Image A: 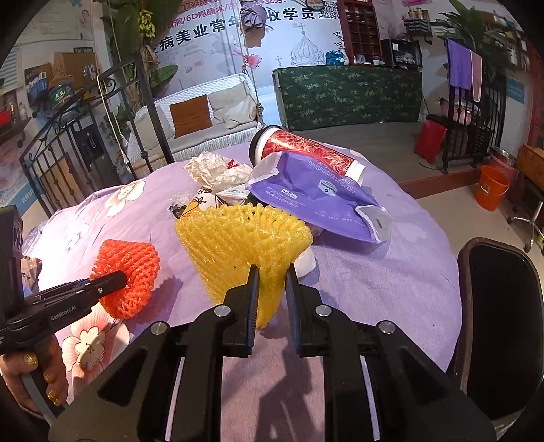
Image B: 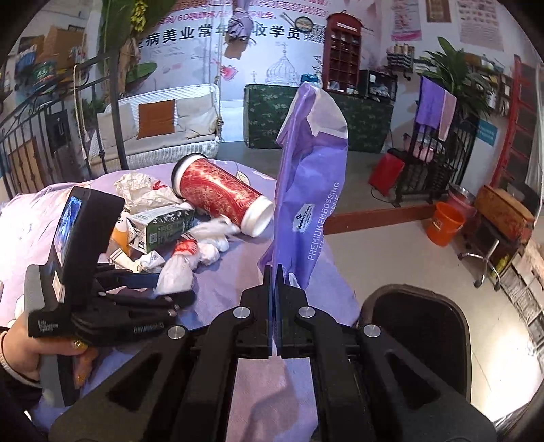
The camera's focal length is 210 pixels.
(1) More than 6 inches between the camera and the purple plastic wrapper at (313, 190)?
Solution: No.
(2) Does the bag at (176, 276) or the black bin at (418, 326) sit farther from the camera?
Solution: The black bin.
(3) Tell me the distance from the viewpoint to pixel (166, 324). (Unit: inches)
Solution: 5 inches.
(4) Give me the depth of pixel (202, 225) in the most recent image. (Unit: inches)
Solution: 12 inches.
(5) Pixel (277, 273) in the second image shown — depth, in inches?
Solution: 4 inches.
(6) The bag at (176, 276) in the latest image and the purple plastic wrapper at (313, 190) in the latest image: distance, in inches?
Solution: 7 inches.
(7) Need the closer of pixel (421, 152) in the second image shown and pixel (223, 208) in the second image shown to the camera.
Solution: Pixel (223, 208) in the second image shown.
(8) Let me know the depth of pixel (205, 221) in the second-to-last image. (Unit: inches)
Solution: 5 inches.
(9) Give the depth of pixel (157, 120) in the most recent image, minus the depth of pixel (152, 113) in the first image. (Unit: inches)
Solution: 31 inches.
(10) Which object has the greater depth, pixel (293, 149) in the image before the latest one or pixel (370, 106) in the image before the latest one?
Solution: Pixel (370, 106) in the image before the latest one.
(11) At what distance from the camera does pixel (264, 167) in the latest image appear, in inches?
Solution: 74 inches.
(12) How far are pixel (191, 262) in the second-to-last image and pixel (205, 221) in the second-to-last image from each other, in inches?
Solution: 6 inches.
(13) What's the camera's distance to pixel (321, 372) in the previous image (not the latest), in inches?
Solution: 5 inches.
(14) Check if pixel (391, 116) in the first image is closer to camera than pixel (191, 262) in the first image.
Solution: No.
